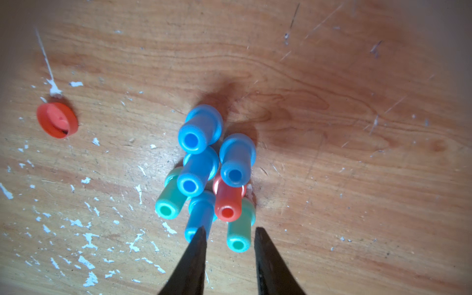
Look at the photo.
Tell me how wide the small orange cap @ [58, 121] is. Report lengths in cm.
That'd be about 2.8 cm.

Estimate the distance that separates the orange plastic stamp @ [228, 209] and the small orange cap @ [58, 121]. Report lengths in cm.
They're about 15.1 cm apart.

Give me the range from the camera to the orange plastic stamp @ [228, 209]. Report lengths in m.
Looks like 0.109 m.

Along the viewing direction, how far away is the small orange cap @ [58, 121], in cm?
Roughly 13.3 cm from the viewpoint.

